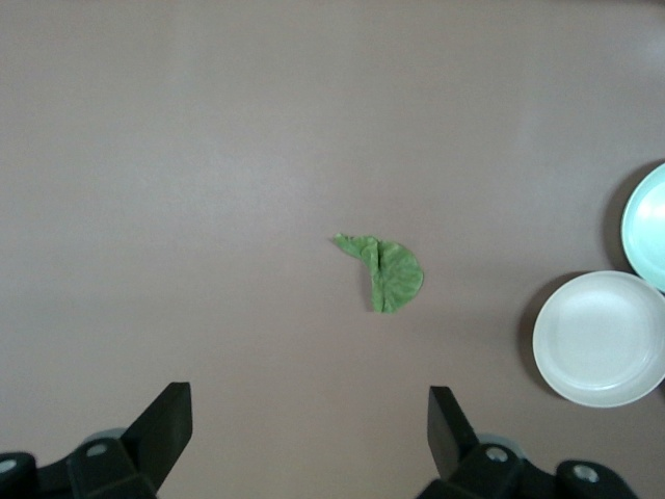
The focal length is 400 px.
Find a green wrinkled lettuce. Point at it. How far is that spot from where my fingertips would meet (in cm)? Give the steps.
Where the fingertips would meet: at (310, 406), depth ≈ 16.4 cm
Green wrinkled lettuce: at (396, 272), depth ≈ 60.2 cm
Forward = object depth - fingertip depth = 60.2 - 16.4 = 43.8 cm
Right of the fingertips ≈ 10.1 cm
Down from the fingertips ≈ -3.4 cm
Straight-line distance = √(forward² + right² + down²) = √(43.8² + 10.1² + (-3.4)²) = 45.1 cm
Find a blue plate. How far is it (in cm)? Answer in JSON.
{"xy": [642, 224], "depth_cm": 56.8}
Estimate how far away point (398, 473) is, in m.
0.637
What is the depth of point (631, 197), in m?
0.553
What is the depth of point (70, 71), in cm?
62.7
